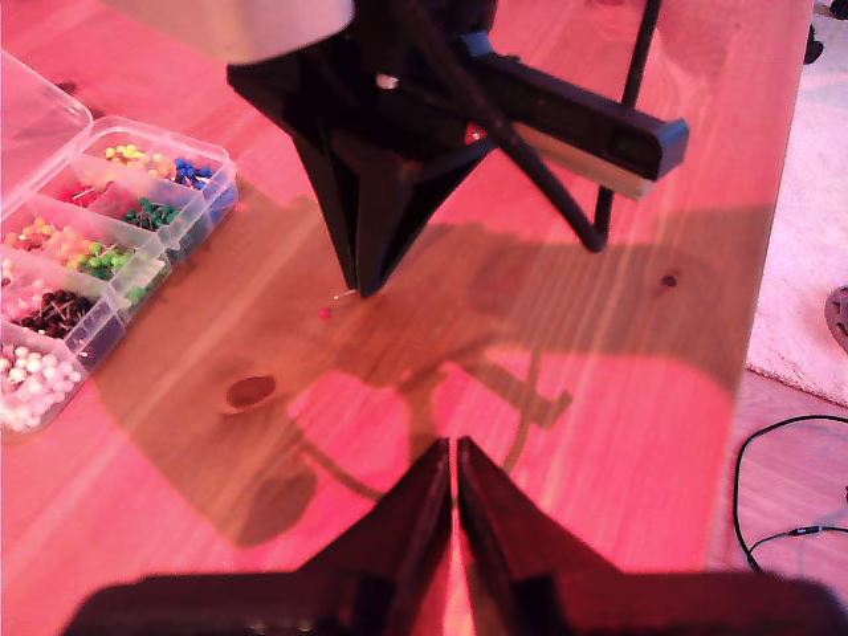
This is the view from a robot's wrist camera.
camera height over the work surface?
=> ~17.9 cm
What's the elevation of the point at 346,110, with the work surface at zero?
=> ~7.6 cm
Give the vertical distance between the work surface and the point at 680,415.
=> ~0.0 cm
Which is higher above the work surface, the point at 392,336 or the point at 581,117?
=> The point at 581,117
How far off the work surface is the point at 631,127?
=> ~9.8 cm
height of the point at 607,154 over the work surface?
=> ~9.0 cm
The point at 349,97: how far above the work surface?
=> ~8.0 cm
